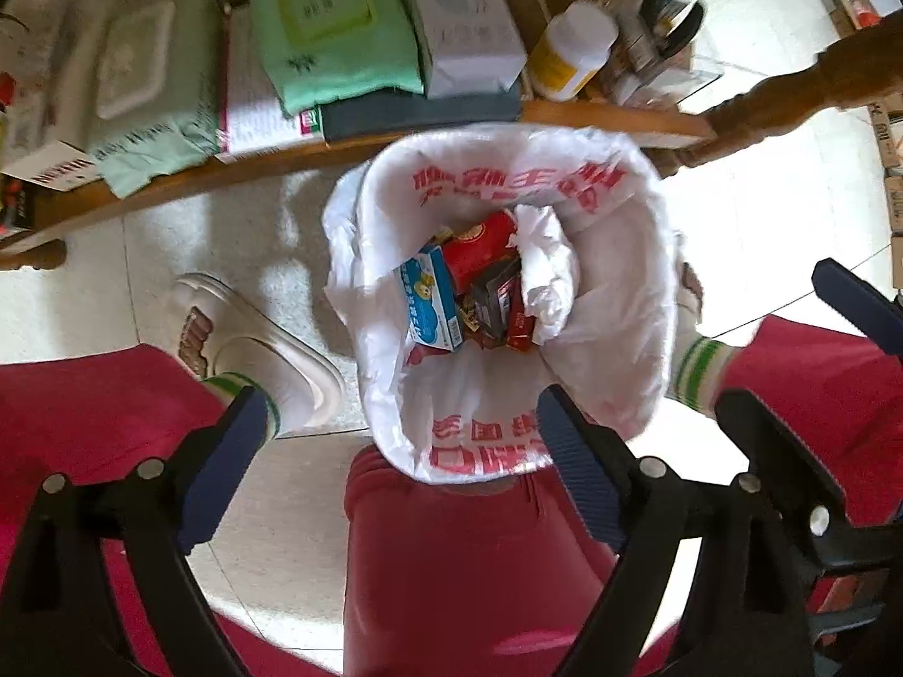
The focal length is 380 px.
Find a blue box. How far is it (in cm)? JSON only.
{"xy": [429, 303], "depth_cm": 38.8}
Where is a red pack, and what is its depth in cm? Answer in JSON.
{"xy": [476, 247], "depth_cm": 35.6}
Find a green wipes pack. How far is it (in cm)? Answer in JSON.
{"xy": [336, 29], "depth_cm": 21.2}
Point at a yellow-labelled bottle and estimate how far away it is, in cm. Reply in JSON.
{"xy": [573, 54], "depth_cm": 20.8}
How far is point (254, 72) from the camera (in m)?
0.249
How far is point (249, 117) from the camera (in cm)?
25.2
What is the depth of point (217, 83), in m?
0.246
